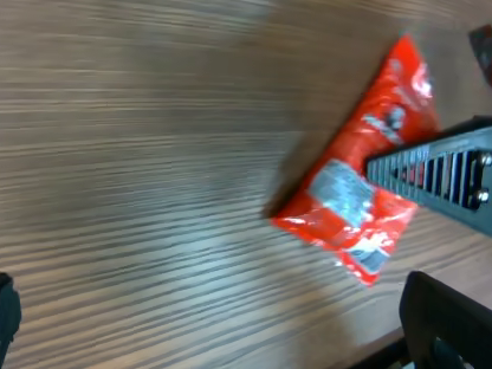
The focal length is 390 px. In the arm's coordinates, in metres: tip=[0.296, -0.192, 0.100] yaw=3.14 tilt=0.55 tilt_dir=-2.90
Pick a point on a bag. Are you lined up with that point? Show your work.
Bag: pixel (347, 215)
Spot straight below the gripper: (90, 160)
Error right in the image ≈ 0.160 m
Error up in the image ≈ -0.059 m
Image right, in the arm's axes = (cos(yaw), sin(yaw)) = (cos(3.14), sin(3.14)) = (-1.000, 0.002)
Image up, in the arm's axes = (-sin(yaw), cos(yaw)) = (-0.002, -1.000)
Move = error right · image right + error up · image up = 0.160 · (-1.000, 0.002) + (-0.059) · (-0.002, -1.000) = (-0.160, 0.059) m
New position = tip + move = (0.296, -0.192) + (-0.160, 0.059) = (0.136, -0.133) m
Length of the move = √((-0.160)² + 0.059²) = 0.171 m
Lined up (within 0.02 m)? 0.171 ≥ 0.02, so no
